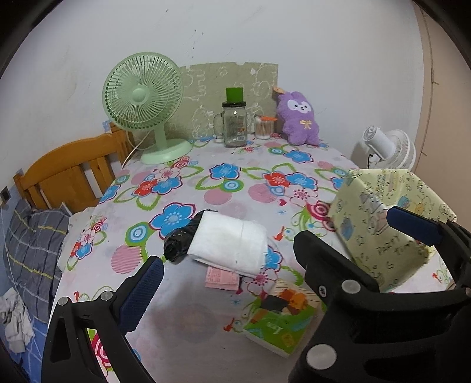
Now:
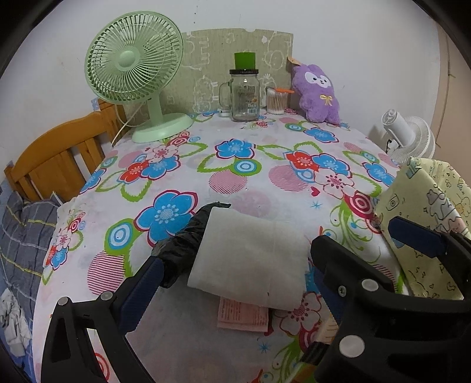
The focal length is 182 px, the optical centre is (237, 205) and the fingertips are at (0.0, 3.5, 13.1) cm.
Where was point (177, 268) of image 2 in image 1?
[181, 245]
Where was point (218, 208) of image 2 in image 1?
[208, 211]
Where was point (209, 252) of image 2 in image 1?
[201, 238]
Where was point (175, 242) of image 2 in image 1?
[178, 231]
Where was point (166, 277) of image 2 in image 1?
[173, 251]
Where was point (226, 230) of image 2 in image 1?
[212, 224]
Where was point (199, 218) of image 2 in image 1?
[195, 219]
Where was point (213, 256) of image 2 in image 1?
[203, 240]
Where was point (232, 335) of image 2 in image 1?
[214, 292]
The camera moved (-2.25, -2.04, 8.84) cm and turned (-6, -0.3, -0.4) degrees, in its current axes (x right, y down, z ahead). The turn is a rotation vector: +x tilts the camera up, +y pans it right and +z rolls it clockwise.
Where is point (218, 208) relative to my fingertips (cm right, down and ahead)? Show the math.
In image 1: (208, 211)
Lens distortion: small
Without the rotation = (208, 211) rotated by (6, 0.3, 0.4) degrees = (209, 192)
Disparity in y = 192 - 208 = -16 px
Pixels from centre = 192 - 205 = -13 px
Depth = (focal length × move down - pixels from centre × move ahead) / disparity = (182 × (-2.04) - (-13) × 8.84) / (-16) = (-371.28 - (-114.92)) / (-16) = -256.36 / (-16) = 16.0 cm
Right of the camera = (x - centre x) × depth / focal length = (218 - 237) × 16.0 / 182 = -1.7 cm
Down from the camera = (y - centre y) × depth / focal length = (208 - 205) × 16.0 / 182 = 0.3 cm
From the fingertips = (right, down, depth) - fingertips = (-1.7, 0.3, 16.0) - (0.0, 3.5, 13.1) = (-1.7, -3.2, 2.9) cm
Between the fingers? no
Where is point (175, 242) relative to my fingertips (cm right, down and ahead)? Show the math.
In image 1: (178, 231)
Lens distortion: small
Without the rotation = (178, 231) rotated by (6, 0.3, 0.4) degrees = (179, 211)
Disparity in y = 211 - 242 = -31 px
Pixels from centre = 211 - 205 = 6 px
Depth = (focal length × move down - pixels from centre × move ahead) / disparity = (182 × (-2.04) - 6 × 8.84) / (-31) = (-371.28 - 53.04) / (-31) = -424.32 / (-31) = 13.7 cm
Right of the camera ≈ -5.0 cm
Down from the camera ≈ 2.9 cm
From the fingertips = (right, down, depth) - fingertips = (-5.0, 2.9, 13.7) - (0.0, 3.5, 13.1) = (-5.0, -0.6, 0.6) cm
Between the fingers? maybe
